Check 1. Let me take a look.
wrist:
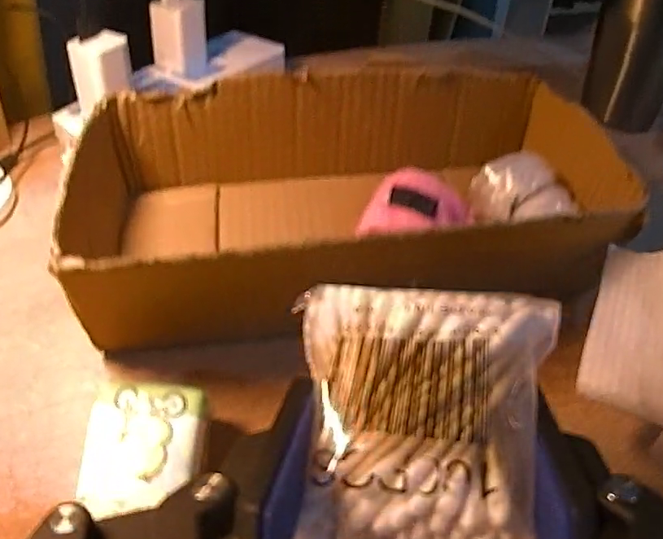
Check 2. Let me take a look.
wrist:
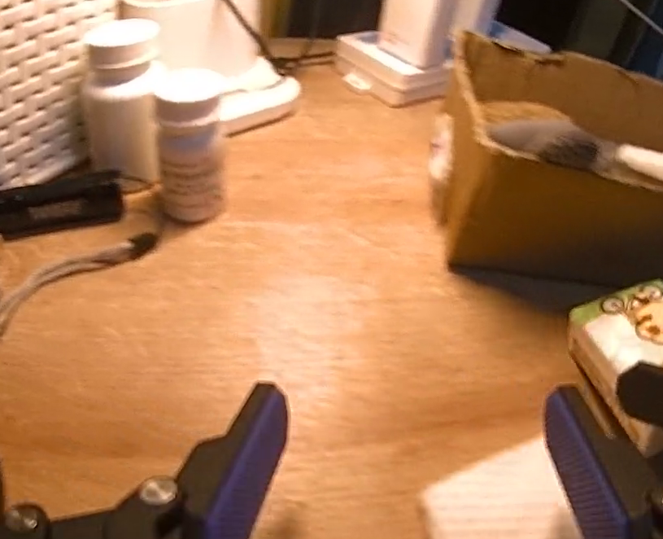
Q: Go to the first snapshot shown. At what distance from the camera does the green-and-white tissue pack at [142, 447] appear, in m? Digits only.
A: 0.161
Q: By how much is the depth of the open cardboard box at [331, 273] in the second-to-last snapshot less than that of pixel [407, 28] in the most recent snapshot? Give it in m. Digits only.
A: 0.110
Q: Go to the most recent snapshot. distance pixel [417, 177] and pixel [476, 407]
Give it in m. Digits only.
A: 0.137
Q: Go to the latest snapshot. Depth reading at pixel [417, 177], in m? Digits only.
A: 0.263
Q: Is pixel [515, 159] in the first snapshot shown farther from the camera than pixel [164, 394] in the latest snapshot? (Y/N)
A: Y
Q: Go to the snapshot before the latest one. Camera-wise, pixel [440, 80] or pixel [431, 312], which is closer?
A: pixel [431, 312]
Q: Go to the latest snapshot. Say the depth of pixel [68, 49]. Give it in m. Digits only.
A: 0.198
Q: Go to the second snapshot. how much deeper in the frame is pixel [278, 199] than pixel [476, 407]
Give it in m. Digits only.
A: 0.070
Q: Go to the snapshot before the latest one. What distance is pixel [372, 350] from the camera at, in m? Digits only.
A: 0.118
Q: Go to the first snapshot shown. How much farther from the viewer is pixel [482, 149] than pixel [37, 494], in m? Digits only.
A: 0.137
